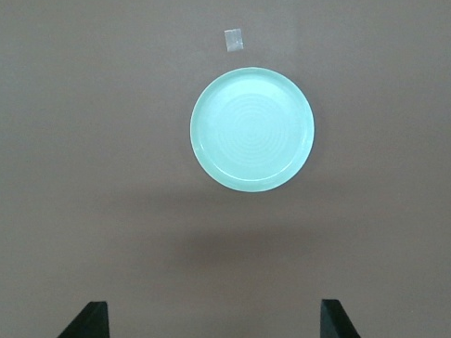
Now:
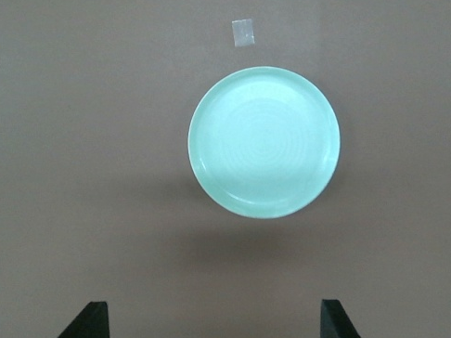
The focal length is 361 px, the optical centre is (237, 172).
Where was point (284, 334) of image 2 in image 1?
[272, 292]
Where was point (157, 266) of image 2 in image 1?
[165, 235]
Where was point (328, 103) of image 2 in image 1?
[304, 96]
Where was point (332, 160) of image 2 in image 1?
[308, 142]
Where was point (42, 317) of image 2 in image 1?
[68, 280]
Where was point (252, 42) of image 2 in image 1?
[241, 47]
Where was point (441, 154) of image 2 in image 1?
[399, 137]
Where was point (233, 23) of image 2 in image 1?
[225, 32]
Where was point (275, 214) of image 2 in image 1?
[263, 189]
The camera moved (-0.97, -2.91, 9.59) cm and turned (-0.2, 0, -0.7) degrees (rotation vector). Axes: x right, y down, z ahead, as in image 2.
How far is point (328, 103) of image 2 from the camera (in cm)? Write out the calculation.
Match in image 1: (304, 96)
Lens distortion: small
Corrected for the turn = (304, 96) rotated by (0.2, 0, 0.7) degrees = (305, 96)
Parallax in x = 305 − 328 = -23 px
Pixels from centre = 305 − 237 = 68 px
Depth = (focal length × move right − pixels from centre × move ahead) ÷ parallax = (361 × (-0.97) − 68 × 9.59) ÷ (-23) = (-350.17 − 652.12) ÷ (-23) = -1002.29 ÷ (-23) = 43.6 cm
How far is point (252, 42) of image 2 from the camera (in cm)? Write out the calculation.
Match in image 1: (241, 47)
Lens distortion: small
Corrected for the turn = (241, 47) rotated by (0.2, 0, 0.7) degrees = (243, 46)
Parallax in x = 243 − 252 = -9 px, too small to triangulate
Estimated depth ≈ 43.0 cm
